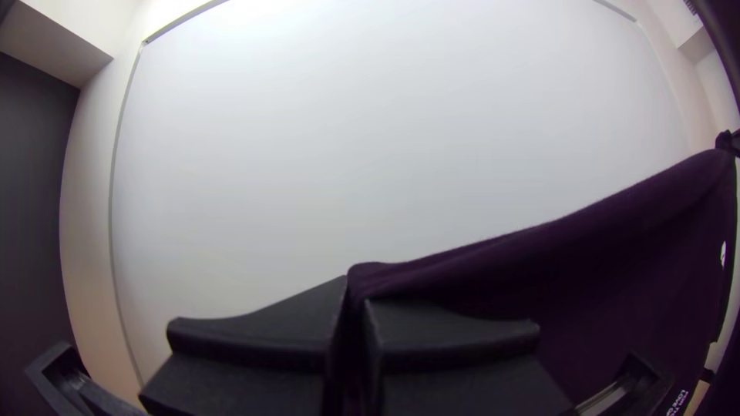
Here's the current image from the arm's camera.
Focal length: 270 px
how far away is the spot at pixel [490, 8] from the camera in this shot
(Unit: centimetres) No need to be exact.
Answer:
40 centimetres.
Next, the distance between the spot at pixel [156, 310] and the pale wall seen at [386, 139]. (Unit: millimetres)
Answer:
630 millimetres.
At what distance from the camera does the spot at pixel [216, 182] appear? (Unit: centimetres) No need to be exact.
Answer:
47 centimetres.
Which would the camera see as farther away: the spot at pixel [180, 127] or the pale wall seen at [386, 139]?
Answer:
The spot at pixel [180, 127].
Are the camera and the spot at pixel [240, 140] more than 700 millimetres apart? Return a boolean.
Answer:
False
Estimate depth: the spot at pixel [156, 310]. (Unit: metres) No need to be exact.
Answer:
0.48 metres.
